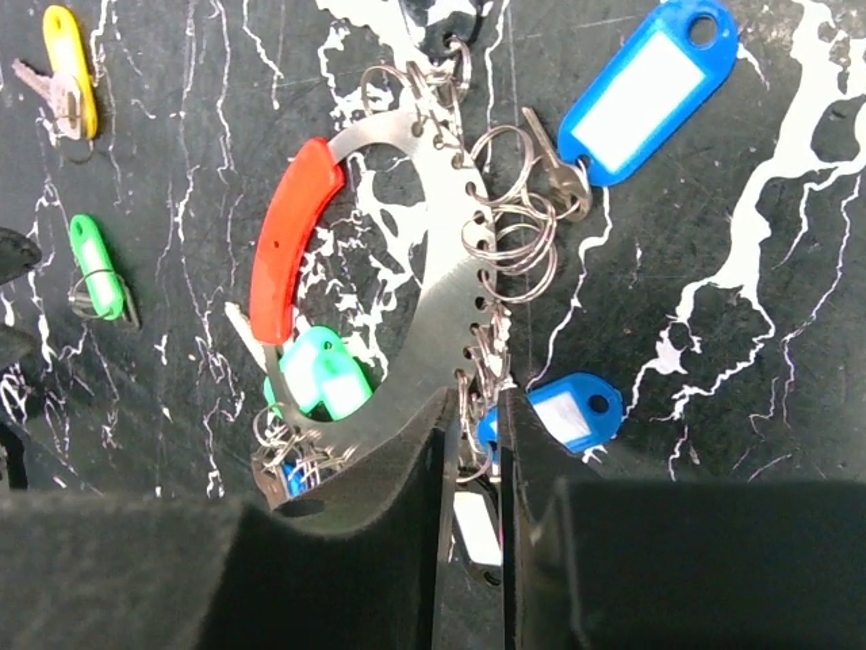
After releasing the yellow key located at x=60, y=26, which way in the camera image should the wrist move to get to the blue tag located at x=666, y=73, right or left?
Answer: Right
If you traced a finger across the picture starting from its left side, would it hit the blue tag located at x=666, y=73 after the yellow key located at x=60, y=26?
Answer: Yes
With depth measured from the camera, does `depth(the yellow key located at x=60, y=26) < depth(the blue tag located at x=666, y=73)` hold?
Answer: No
